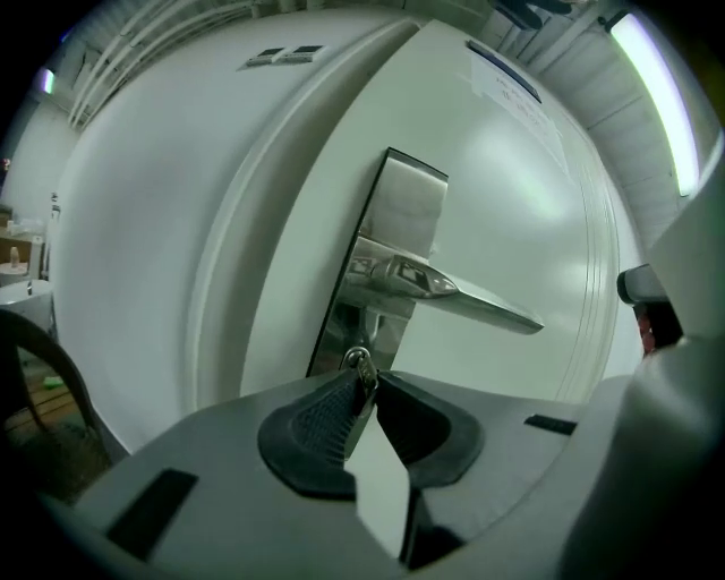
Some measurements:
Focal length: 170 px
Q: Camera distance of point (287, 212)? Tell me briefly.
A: Roughly 0.168 m from the viewpoint.
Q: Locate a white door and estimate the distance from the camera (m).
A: (510, 205), 0.164 m
